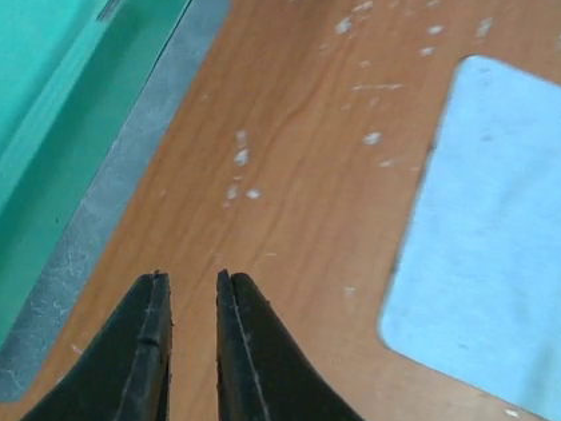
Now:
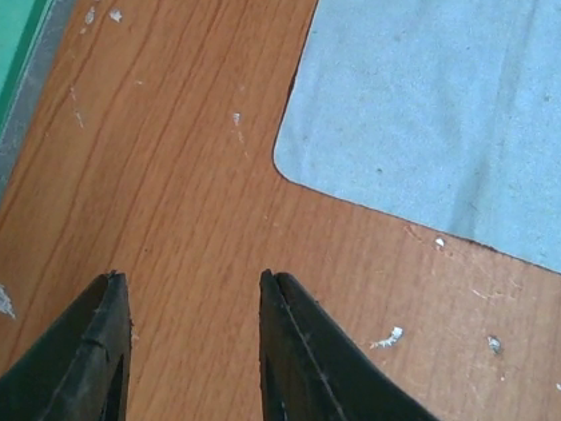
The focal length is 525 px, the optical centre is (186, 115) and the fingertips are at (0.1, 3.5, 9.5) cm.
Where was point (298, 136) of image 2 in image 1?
[399, 311]
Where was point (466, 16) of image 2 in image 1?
[537, 218]
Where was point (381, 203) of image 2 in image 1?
[464, 375]
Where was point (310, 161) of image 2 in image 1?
[408, 333]
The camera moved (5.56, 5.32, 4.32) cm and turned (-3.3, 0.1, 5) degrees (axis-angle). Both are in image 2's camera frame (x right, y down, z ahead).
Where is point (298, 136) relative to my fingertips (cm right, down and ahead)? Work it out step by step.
In image 1: (399, 311)
Lens distortion: small
Without the rotation = (399, 311) rotated by (3.3, -0.1, -5) degrees = (409, 258)
Parallax in y = 258 - 136 = 122 px
Pixels from centre = 258 - 115 = 143 px
Depth = (focal length × move down - pixels from centre × move ahead) / parallax = (525 × 5.32 - 143 × 4.32) / 122 = (2793 - 617.76) / 122 = 2175.24 / 122 = 17.8 cm
Right of the camera = (x - centre x) × depth / focal length = (298 - 186) × 17.8 / 525 = 3.8 cm
Down from the camera = (y - centre y) × depth / focal length = (136 - 115) × 17.8 / 525 = 0.7 cm
Offset = (right, down, depth) - fingertips = (3.8, 0.7, 17.8) - (0.1, 3.5, 9.5) = (3.7, -2.8, 8.3) cm
Would closing now pinch that exact spot? no
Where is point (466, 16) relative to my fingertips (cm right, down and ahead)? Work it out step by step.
In image 1: (537, 218)
Lens distortion: small
Without the rotation = (537, 218) rotated by (3.3, -0.1, -5) degrees = (539, 156)
Parallax in y = 156 - 16 = 140 px
Pixels from centre = 156 - 115 = 41 px
Depth = (focal length × move down - pixels from centre × move ahead) / parallax = (525 × 5.32 - 41 × 4.32) / 140 = (2793 - 177.12) / 140 = 2615.88 / 140 = 18.7 cm
Right of the camera = (x - centre x) × depth / focal length = (466 - 186) × 18.7 / 525 = 10.0 cm
Down from the camera = (y - centre y) × depth / focal length = (16 - 115) × 18.7 / 525 = -3.5 cm
Offset = (right, down, depth) - fingertips = (10.0, -3.5, 18.7) - (0.1, 3.5, 9.5) = (9.9, -7.0, 9.2) cm
Would closing now pinch that exact spot? no
